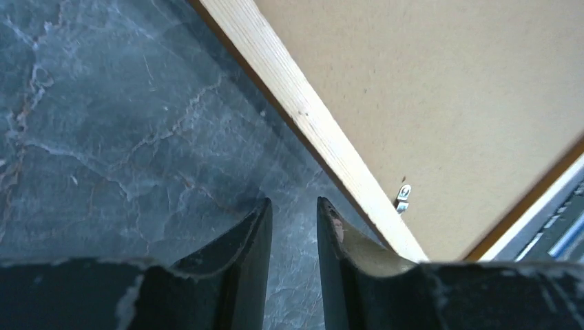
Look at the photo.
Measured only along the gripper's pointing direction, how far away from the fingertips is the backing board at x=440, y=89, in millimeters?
53 millimeters
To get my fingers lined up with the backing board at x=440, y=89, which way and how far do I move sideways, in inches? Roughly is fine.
3 inches to the right
